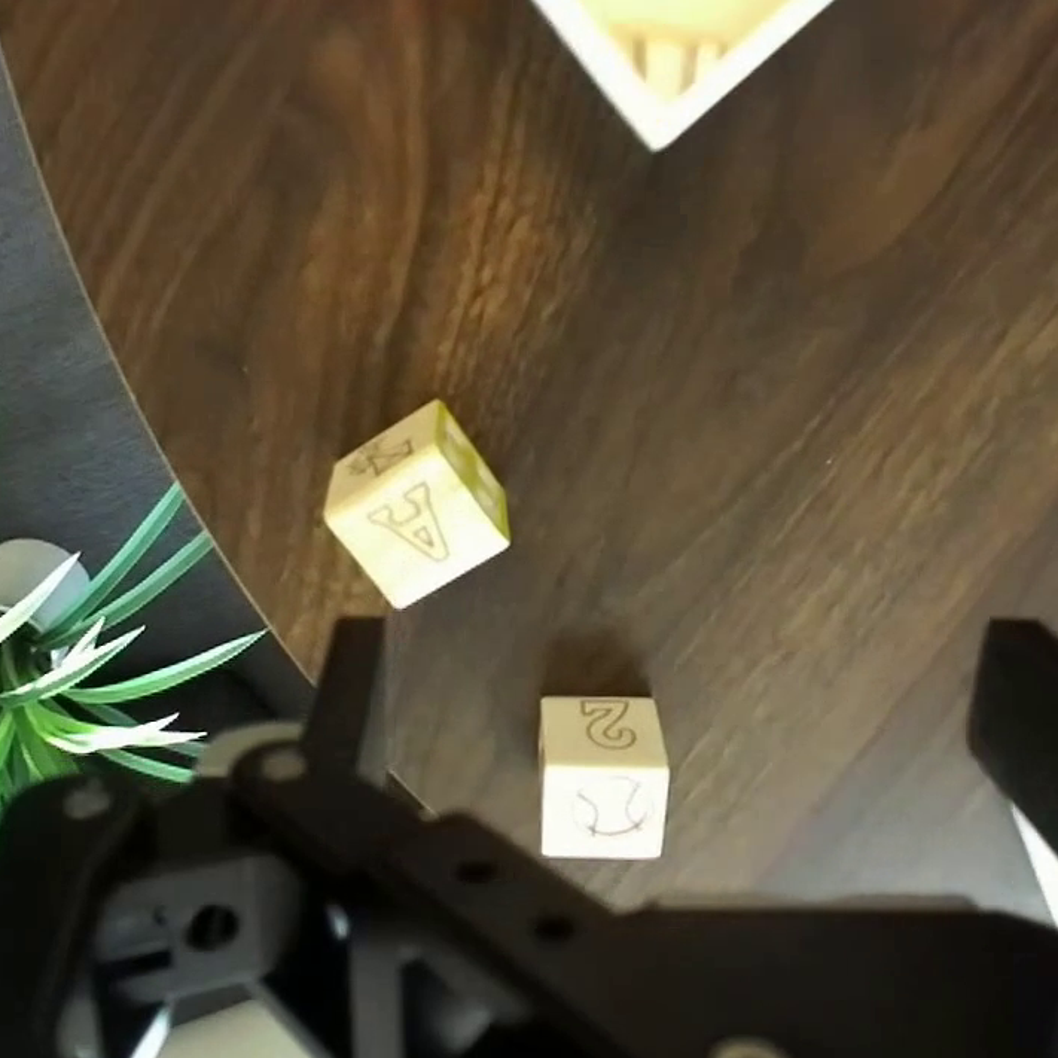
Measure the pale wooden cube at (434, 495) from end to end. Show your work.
Real size ≈ 3.7 cm
Endpoints: (350, 552), (485, 462)
Size in the image = sqrt((485 - 350)^2 + (552 - 462)^2) = 162 px
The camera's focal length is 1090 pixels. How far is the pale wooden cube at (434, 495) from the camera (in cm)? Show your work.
Distance = focal length * real size / size in the image = 1090 * 3.7 / 162 = 24.9 cm
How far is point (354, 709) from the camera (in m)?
0.129
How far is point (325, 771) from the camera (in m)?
0.115
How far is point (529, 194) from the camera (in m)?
0.233
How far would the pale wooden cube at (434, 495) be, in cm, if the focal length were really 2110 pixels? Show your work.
Distance = focal length * real size / size in the image = 2110 * 3.7 / 162 = 48.2 cm
